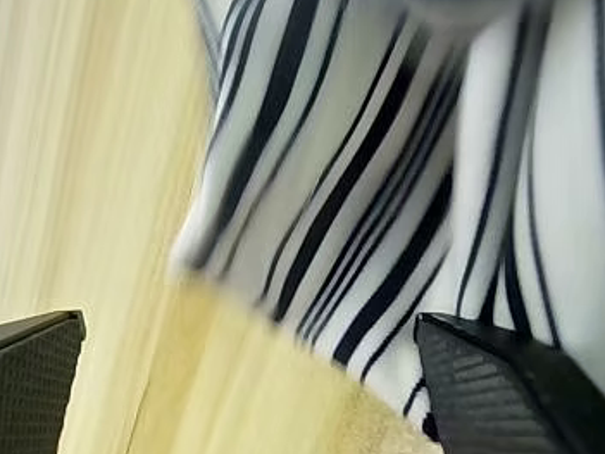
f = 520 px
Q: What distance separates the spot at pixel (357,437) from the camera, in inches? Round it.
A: 4 inches
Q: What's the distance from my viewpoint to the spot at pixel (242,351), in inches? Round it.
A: 6 inches
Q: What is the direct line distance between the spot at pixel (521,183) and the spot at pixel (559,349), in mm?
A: 27 millimeters
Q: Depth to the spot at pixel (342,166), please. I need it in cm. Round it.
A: 12 centimeters
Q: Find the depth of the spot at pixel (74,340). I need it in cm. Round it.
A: 9 centimeters
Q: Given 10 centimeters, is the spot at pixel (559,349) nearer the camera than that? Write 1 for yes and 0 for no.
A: 1
